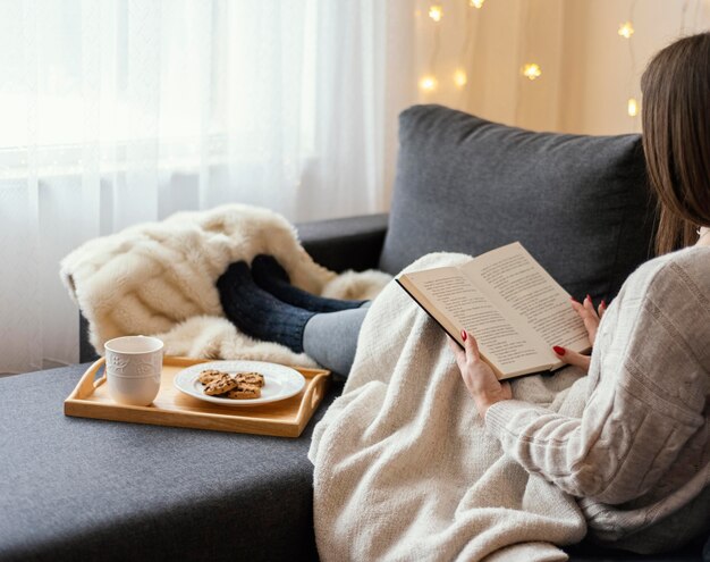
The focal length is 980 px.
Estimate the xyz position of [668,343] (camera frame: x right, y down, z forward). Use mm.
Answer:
(380, 76, 1191)

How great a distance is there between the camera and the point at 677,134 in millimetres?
1248

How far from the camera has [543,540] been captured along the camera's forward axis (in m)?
1.32

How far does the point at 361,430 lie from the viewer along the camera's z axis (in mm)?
1587

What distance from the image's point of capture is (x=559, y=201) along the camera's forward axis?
1.99 m

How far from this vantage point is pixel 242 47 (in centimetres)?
262

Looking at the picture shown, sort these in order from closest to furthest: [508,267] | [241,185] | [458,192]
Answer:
[508,267] < [458,192] < [241,185]

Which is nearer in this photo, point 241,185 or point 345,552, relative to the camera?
point 345,552

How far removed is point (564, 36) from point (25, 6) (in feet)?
5.41

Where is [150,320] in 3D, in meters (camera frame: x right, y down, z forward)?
(-0.43, 0.08, 2.05)

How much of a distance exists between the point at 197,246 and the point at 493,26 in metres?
1.37

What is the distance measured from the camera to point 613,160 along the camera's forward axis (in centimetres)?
192

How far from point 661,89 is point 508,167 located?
88 cm

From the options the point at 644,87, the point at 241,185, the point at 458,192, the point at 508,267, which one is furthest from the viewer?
the point at 241,185

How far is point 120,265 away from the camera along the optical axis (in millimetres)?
2027

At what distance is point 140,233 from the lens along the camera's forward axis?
2133 mm

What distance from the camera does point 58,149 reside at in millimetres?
2385

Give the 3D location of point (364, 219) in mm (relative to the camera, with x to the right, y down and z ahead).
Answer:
(26, -162, 2605)

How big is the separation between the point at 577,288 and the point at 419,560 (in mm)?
801

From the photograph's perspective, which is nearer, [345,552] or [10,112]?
[345,552]

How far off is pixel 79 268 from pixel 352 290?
2.10 feet

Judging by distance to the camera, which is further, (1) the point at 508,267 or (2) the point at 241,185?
(2) the point at 241,185

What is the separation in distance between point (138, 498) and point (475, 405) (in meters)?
0.54
